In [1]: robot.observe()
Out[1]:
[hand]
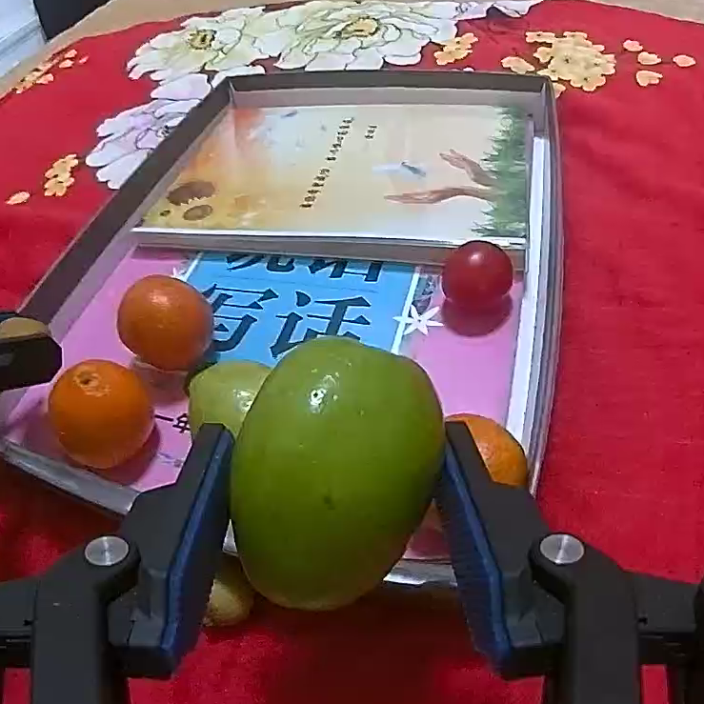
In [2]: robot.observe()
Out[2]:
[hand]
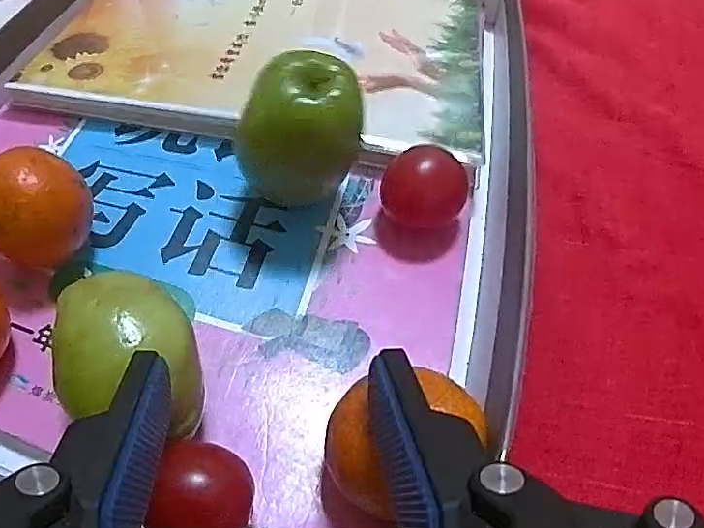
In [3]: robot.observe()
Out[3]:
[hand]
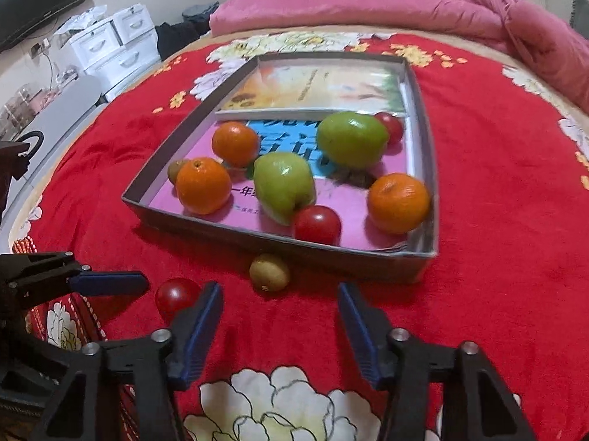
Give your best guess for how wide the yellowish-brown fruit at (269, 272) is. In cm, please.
2.3 cm
